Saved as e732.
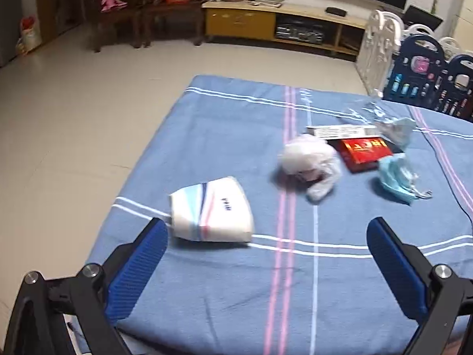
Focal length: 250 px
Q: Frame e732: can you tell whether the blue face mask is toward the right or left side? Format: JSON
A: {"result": "right"}
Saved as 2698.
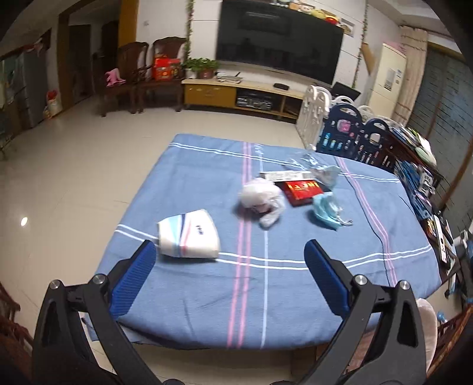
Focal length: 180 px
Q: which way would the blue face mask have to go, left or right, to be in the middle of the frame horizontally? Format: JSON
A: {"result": "left"}
